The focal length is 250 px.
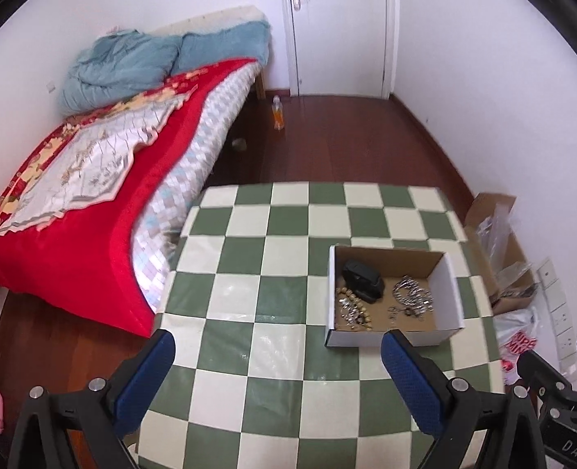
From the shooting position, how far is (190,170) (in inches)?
23.98

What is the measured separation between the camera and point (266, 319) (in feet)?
1.140

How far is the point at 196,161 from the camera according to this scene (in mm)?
642

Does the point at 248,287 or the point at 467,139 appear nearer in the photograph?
the point at 248,287

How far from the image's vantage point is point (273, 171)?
51.72 inches

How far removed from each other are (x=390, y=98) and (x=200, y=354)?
2.557 m

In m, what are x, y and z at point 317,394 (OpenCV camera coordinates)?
(0.040, 0.204, 0.275)

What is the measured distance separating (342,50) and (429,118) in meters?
0.989

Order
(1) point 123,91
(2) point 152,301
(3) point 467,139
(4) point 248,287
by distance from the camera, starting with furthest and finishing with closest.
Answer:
(1) point 123,91 > (3) point 467,139 > (2) point 152,301 > (4) point 248,287

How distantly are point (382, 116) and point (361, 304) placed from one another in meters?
1.895

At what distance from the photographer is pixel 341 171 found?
128.9 cm

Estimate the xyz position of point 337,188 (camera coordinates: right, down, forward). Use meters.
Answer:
(0.103, -0.099, 0.521)

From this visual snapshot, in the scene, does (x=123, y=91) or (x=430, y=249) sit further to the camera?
(x=123, y=91)

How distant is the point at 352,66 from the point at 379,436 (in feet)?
8.078

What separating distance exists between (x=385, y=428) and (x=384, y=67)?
8.229ft

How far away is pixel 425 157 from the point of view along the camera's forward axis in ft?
4.568

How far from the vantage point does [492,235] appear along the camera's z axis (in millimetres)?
750

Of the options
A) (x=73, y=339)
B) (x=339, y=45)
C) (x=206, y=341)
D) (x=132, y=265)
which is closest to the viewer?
(x=206, y=341)

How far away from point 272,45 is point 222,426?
2404 millimetres

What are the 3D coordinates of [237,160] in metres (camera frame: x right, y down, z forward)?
(-0.291, -0.437, 1.409)

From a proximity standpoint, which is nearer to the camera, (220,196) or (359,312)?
(359,312)

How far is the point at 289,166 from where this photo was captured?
1.339 metres

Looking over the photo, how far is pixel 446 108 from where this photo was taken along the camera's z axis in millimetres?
1176
